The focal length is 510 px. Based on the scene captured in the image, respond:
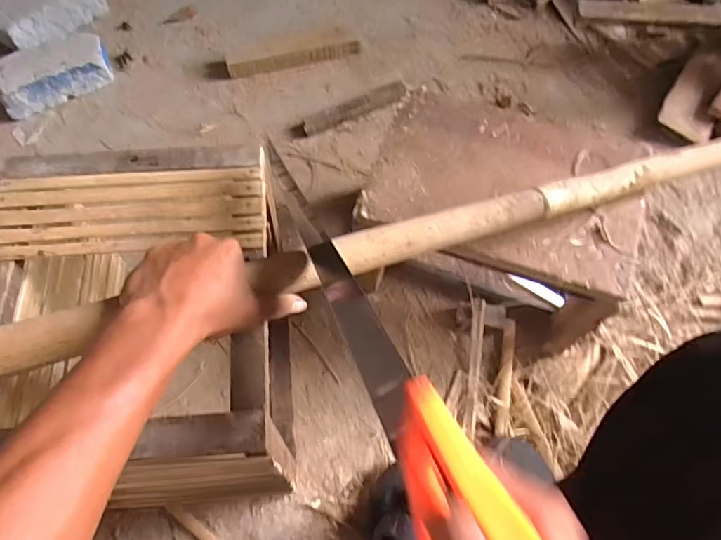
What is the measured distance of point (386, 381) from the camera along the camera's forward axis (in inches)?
29.89

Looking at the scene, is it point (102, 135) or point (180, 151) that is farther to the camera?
point (102, 135)

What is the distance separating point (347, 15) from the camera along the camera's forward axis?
1.083 m

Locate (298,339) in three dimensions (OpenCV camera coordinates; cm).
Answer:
(-9.5, 10.4, 77.2)

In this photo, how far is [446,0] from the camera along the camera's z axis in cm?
110.1

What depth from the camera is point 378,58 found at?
103.0cm

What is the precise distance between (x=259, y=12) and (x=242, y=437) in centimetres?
101.2

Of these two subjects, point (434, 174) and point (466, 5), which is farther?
point (466, 5)

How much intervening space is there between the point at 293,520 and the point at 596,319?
1.512ft

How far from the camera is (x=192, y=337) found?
35.9 centimetres

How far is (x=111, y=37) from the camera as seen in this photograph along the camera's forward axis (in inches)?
42.11

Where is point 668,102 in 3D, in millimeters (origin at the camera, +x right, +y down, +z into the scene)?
(553, -302, 944)

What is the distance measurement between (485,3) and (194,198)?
0.882 metres

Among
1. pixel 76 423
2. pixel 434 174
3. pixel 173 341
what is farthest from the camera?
pixel 434 174

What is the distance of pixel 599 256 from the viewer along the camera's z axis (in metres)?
0.589

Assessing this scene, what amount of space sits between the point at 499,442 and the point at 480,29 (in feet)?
2.667

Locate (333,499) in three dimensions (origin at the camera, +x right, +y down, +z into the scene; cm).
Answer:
(-3.7, 30.8, 68.7)

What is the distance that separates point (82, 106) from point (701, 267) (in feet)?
3.796

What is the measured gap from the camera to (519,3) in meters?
1.085

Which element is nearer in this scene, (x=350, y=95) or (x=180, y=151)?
(x=180, y=151)

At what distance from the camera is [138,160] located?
1.717ft

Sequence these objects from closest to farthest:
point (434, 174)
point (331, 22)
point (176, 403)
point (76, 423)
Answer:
point (76, 423), point (434, 174), point (176, 403), point (331, 22)

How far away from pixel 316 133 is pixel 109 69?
1.499 ft
